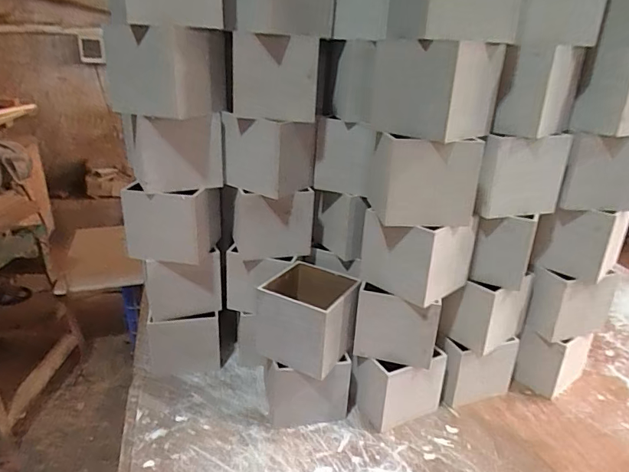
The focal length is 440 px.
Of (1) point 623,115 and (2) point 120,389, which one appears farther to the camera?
(2) point 120,389

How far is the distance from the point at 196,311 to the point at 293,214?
0.228 metres

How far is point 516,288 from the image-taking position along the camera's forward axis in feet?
2.073

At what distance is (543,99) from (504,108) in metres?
0.048

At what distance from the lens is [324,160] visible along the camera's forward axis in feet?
2.204

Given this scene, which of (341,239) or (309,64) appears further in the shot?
(341,239)

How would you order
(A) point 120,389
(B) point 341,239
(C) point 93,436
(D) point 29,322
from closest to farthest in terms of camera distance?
(B) point 341,239
(C) point 93,436
(A) point 120,389
(D) point 29,322

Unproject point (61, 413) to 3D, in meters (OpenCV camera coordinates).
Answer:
(-0.898, 0.630, 1.560)

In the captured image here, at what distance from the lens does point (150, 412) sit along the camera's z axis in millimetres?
672

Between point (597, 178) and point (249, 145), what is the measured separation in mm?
507

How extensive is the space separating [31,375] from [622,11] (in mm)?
1865

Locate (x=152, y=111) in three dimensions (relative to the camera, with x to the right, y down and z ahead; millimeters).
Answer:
(-214, -164, 584)

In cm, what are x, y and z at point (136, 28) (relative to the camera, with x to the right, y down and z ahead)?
(-21.7, -25.3, 54.1)

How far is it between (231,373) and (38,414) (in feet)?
3.974

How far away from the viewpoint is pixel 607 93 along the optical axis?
615 millimetres

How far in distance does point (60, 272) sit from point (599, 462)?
163.8cm

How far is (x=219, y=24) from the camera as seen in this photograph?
1.868 feet

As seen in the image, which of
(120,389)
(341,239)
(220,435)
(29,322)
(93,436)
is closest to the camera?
(220,435)

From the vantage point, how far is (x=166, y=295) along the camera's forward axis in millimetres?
704

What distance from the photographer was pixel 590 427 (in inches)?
27.00

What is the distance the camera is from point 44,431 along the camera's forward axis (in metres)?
1.490

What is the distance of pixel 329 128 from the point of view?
642 millimetres

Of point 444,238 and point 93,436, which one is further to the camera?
point 93,436
